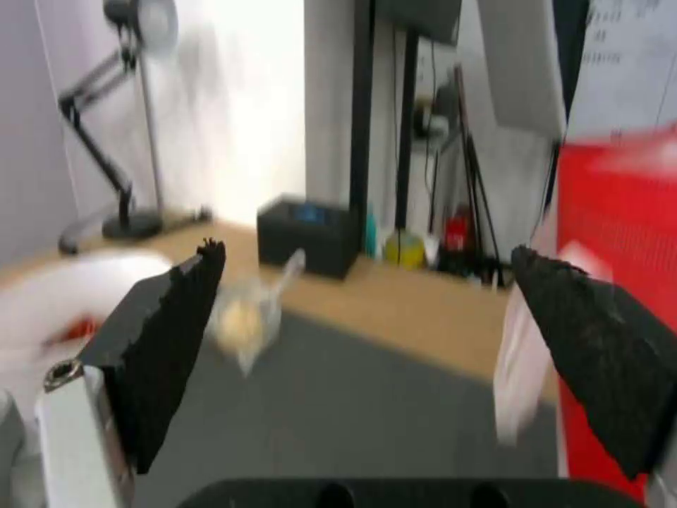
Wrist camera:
Operator: How far do you reckon the spot at (460, 138) is from the spot at (441, 367), in inches? Just the number.
Robot: 99
Operator: Would you say the spot at (460, 138) lies more than 44 inches from where the camera is?
Robot: Yes.
Operator: how much deeper in the frame is the spot at (644, 22) than the spot at (309, 301)
Use inches. Just the number.
Robot: 60
Operator: What is the distance between the spot at (292, 240) and the spot at (644, 22), measured point to point, in inches? Just the number.
Robot: 108
Operator: Camera distance of the spot at (292, 240), in inches? Just the number.
Robot: 29
Operator: What's the depth of the spot at (435, 301) in this frame, in inches? Just the number.
Robot: 27
Operator: Work out whether the spot at (145, 80) or the spot at (441, 367) is the more distant one.
Robot: spot at (145, 80)
